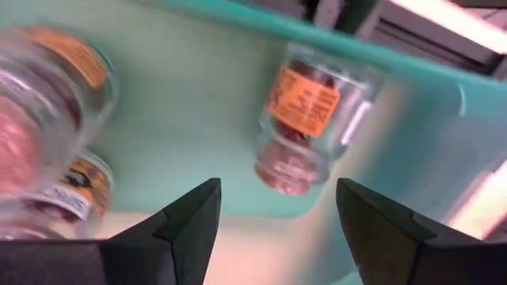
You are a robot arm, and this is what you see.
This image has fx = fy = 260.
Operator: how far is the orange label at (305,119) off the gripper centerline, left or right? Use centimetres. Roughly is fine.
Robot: right 1 centimetre
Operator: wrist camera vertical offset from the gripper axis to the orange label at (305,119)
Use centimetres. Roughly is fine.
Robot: up 3 centimetres
